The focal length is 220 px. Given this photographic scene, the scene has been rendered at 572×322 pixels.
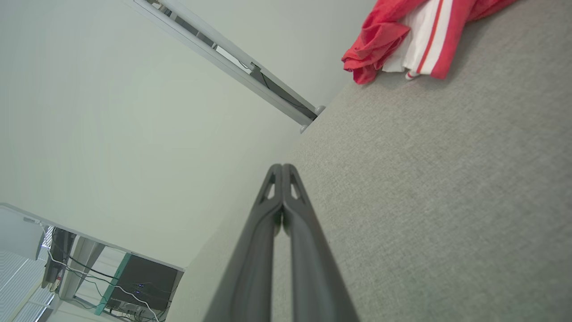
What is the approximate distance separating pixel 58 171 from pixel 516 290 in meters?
1.223

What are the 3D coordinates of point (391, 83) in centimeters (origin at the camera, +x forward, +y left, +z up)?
(27.2, -13.6, 9.5)

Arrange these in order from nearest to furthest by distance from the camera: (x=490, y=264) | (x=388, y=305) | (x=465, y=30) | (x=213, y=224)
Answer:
(x=490, y=264) → (x=388, y=305) → (x=465, y=30) → (x=213, y=224)

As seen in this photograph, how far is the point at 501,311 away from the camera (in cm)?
10.4

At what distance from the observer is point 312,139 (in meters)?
0.379

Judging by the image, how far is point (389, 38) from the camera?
0.729 ft

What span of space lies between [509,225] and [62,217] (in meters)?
1.392

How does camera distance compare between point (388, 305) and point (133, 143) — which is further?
point (133, 143)

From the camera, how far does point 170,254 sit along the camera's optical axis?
1.114 m

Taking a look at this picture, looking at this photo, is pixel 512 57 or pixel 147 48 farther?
pixel 147 48

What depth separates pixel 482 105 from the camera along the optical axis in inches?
6.36

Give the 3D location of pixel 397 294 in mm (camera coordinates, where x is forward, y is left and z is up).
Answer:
(147, -78, -94)

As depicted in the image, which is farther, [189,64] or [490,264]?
[189,64]

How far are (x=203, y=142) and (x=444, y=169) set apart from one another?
76.4 cm

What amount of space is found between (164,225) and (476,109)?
3.770 feet

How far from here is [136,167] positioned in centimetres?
83.3

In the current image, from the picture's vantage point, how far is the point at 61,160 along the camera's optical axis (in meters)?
0.791

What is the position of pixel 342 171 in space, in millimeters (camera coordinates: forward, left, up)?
(257, -69, -14)

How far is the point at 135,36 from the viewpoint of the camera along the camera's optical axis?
0.613 meters

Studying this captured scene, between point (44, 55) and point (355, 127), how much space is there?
0.918m

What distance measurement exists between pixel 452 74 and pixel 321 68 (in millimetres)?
540

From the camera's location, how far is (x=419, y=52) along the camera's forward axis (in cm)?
20.1

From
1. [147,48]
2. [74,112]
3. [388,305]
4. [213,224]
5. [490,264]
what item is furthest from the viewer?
[213,224]
